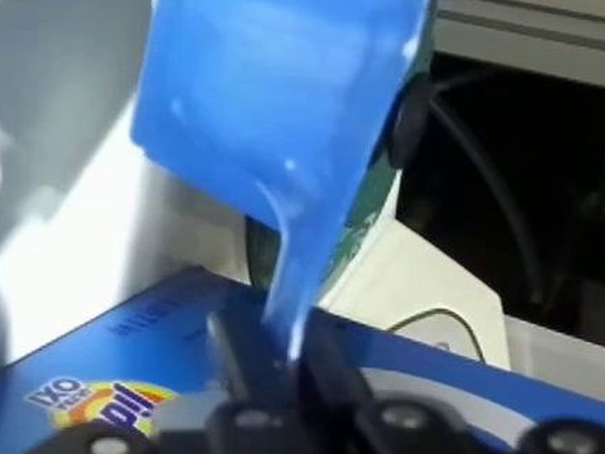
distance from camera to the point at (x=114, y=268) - 37 cm
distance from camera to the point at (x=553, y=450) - 13 cm
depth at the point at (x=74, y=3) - 30 cm
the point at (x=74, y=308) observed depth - 35 cm
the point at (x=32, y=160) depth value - 30 cm
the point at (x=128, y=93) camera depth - 34 cm
